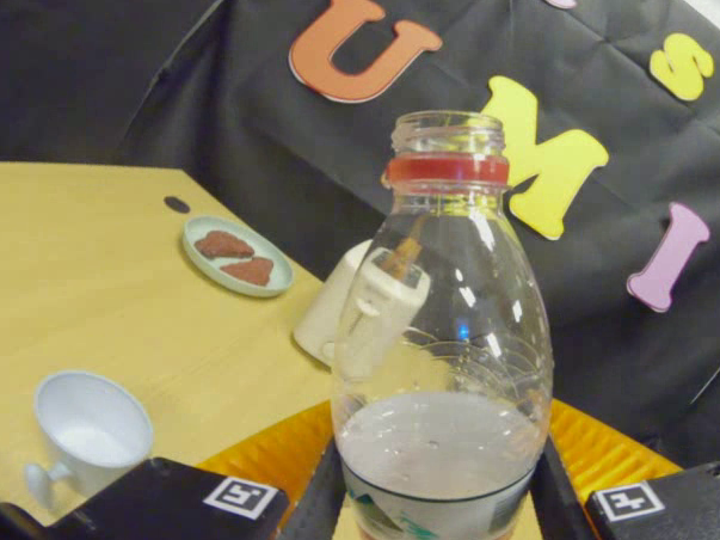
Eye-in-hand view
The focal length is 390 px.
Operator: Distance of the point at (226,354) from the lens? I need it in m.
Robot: 0.455 meters
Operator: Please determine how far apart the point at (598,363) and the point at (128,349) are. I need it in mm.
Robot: 982 millimeters
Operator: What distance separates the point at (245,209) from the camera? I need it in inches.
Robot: 35.2 inches
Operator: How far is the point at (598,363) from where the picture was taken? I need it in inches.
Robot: 32.7 inches
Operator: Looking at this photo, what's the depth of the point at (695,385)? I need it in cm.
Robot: 79.9 centimeters
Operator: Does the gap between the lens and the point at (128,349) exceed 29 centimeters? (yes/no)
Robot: yes
